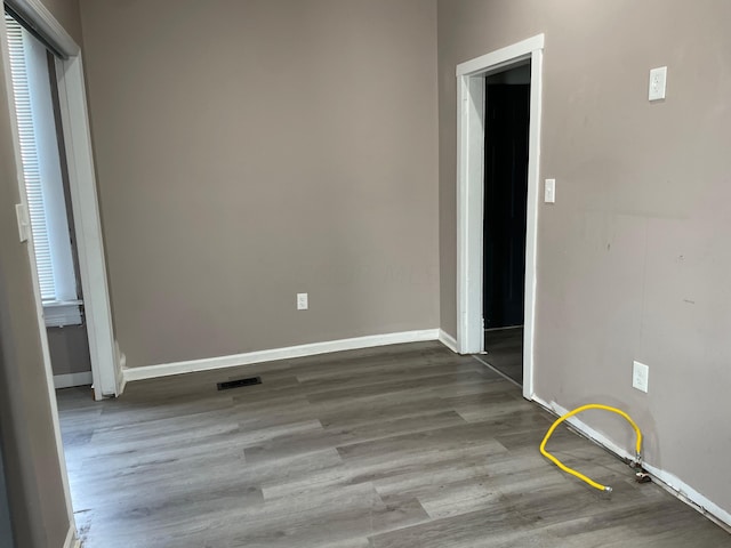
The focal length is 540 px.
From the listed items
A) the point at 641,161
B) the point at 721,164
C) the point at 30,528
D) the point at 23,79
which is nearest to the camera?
the point at 30,528

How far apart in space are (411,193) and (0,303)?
2.91m

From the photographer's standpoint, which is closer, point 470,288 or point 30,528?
point 30,528

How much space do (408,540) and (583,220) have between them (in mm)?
1635

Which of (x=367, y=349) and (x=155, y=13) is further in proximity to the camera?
(x=367, y=349)

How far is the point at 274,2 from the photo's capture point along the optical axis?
349 centimetres

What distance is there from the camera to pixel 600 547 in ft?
6.31

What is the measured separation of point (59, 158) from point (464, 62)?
102 inches

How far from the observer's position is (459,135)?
11.8 feet

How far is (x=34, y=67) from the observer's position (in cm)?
318

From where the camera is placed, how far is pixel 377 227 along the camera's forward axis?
3959 mm

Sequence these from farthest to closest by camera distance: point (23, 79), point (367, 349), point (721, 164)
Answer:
point (367, 349), point (23, 79), point (721, 164)

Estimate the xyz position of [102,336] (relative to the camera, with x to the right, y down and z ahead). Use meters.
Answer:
(-1.59, 0.38, 3.28)

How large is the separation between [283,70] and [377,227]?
125 cm

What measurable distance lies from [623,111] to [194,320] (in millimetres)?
2830

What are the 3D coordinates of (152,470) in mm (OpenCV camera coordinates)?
(-991, 916, 2520)

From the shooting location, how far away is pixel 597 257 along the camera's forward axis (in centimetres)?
253

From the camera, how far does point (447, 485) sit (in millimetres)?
2322

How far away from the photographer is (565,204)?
2701 millimetres

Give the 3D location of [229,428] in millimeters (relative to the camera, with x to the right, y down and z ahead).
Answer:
(-732, 830, 2904)

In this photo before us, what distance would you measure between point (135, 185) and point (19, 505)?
7.49 feet

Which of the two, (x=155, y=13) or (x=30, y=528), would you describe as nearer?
(x=30, y=528)

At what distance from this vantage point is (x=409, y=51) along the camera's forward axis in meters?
3.83
